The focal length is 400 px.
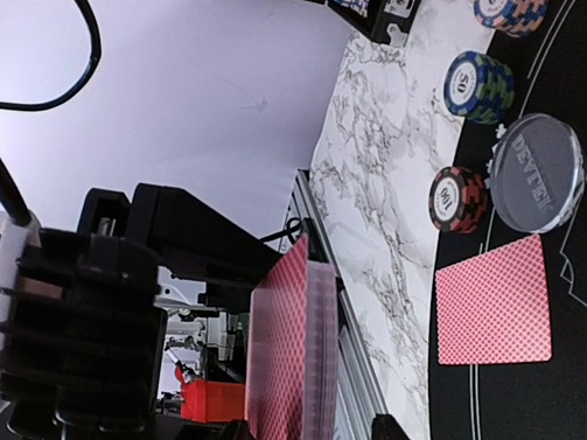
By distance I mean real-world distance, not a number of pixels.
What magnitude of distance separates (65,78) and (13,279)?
0.596m

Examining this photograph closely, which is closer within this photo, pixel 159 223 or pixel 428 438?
pixel 159 223

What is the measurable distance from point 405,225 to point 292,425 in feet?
0.773

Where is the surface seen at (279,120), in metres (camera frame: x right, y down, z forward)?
(-0.022, -0.155, 0.620)

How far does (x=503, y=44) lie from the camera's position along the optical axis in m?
0.205

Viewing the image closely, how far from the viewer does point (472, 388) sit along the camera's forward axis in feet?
0.675

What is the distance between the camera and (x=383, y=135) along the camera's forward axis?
367 millimetres

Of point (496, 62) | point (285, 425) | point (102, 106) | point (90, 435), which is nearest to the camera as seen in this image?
point (90, 435)

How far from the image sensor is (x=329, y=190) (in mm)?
504

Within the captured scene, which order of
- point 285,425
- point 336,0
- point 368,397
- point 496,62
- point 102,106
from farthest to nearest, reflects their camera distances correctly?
point 102,106
point 336,0
point 368,397
point 496,62
point 285,425

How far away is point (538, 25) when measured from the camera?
6.90 inches

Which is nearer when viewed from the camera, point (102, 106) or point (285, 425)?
point (285, 425)

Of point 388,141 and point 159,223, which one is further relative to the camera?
point 388,141

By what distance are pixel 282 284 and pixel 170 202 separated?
0.156 feet

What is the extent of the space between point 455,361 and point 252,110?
0.486m

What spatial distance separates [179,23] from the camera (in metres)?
0.508

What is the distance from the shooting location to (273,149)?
0.651m

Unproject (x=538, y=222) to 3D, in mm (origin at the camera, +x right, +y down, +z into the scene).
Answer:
(116, 0, 167)

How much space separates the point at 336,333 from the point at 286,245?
0.550 meters

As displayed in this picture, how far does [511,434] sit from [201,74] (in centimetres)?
56.6

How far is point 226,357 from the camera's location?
130.2cm

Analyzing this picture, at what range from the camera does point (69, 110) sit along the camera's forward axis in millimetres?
555

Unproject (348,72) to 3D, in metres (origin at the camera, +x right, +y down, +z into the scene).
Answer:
(0.068, -0.184, 0.479)
